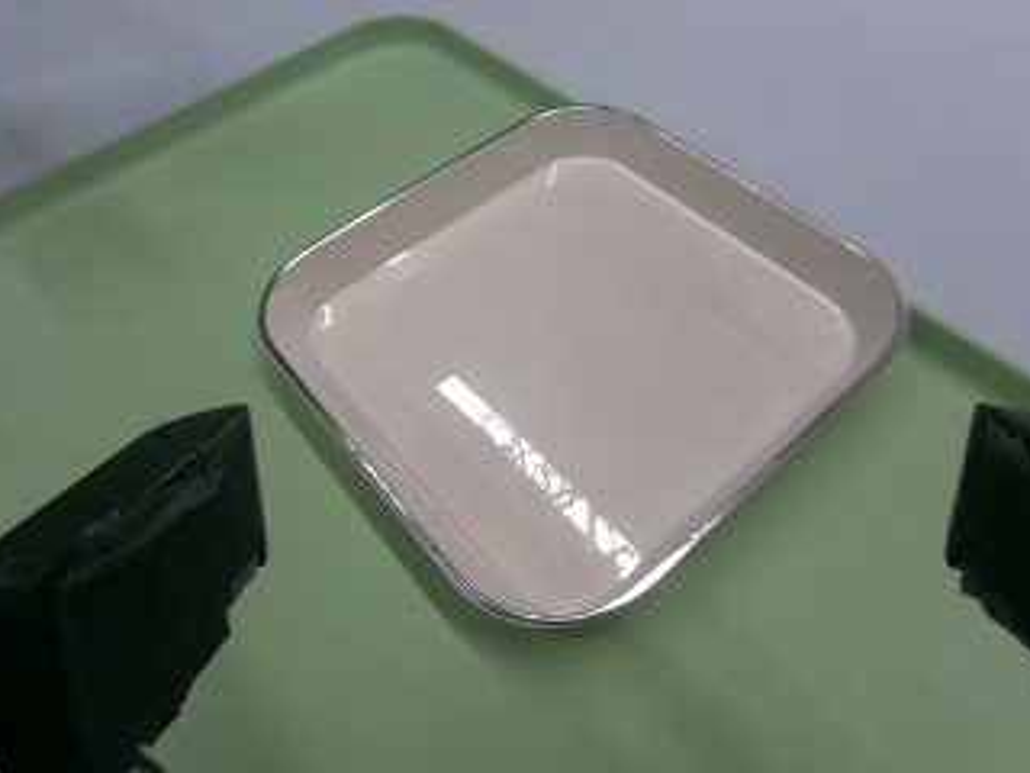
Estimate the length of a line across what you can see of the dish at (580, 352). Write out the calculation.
Actual span ≈ 15.3 cm
Edges: (384, 492), (759, 194)
Span in the image = √((759 - 384)² + (492 - 194)²) = 479 px
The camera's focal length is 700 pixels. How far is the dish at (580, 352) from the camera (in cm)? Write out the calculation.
Depth = focal length × actual span / span in the image = 700 × 15.3 / 479 = 22.4 cm
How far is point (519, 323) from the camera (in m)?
0.23
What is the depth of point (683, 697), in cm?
16.2
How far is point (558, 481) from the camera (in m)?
0.20
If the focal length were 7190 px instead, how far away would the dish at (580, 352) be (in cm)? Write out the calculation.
Depth = focal length × actual span / span in the image = 7190 × 15.3 / 479 = 229.7 cm
